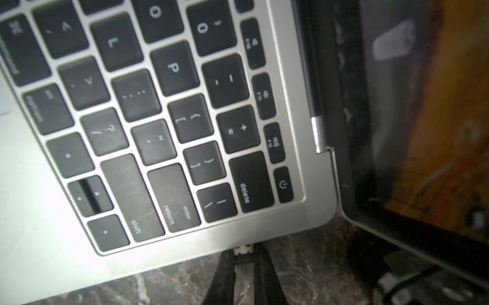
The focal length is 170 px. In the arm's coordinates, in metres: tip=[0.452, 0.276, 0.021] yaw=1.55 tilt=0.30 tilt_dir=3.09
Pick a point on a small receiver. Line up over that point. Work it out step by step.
Small receiver: pixel (244, 247)
Going straight down, the gripper lands at: (243, 254)
Gap right in the image ≈ 0.001 m
Gap up in the image ≈ 0.007 m
Image right, in the arm's axes = (cos(yaw), sin(yaw)) = (cos(1.55), sin(1.55)) = (0.021, 1.000)
Image up, in the arm's axes = (-sin(yaw), cos(yaw)) = (-1.000, 0.021)
Move = gap right × image right + gap up × image up = 0.001 × (0.021, 1.000) + 0.007 × (-1.000, 0.021) = (-0.007, 0.001) m
Target = tip + move = (0.452, 0.276) + (-0.007, 0.001) = (0.445, 0.277) m
Length of the move = √((-0.007)² + 0.001²) = 0.007 m
Lined up already (within 0.02 m)? 0.007 < 0.02, so yes
